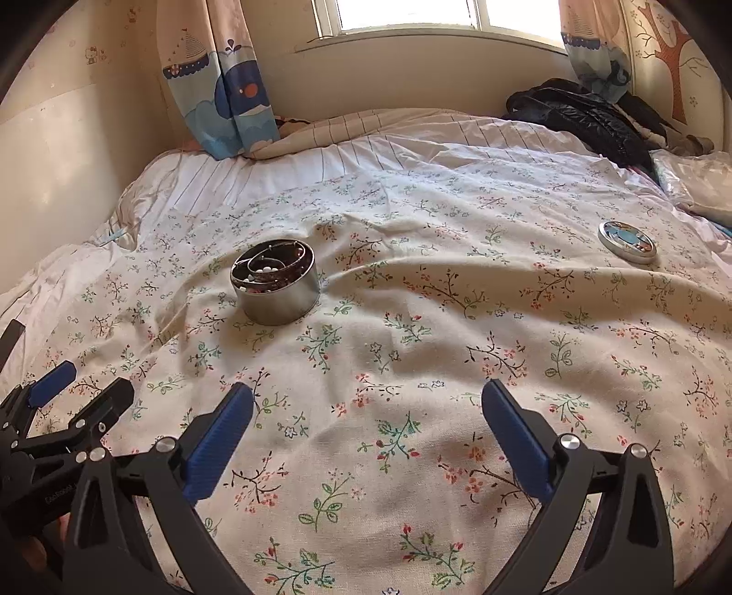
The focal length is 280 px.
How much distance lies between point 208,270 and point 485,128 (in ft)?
2.570

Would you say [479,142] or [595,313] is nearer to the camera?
[595,313]

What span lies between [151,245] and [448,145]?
76.7 centimetres

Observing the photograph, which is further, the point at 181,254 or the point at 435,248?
the point at 181,254

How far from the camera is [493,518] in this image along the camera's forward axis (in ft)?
0.382

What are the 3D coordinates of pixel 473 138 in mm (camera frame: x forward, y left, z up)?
(645, -296, 472)

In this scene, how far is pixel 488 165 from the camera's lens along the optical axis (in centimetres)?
51.5

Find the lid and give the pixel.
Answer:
[627, 242]

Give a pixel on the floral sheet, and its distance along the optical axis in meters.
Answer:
(389, 366), 0.234 meters

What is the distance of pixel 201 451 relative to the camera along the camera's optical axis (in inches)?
2.61

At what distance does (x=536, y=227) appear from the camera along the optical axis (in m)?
0.304

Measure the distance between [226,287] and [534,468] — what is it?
0.366 meters

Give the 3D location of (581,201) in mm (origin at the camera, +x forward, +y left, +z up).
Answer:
(372, -384, 190)

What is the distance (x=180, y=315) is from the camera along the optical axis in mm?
310

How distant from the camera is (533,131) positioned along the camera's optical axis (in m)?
0.589

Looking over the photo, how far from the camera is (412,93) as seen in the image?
857 millimetres

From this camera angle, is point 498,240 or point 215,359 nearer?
point 215,359

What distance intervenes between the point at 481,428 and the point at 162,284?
1.596 feet

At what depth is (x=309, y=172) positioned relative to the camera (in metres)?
0.658
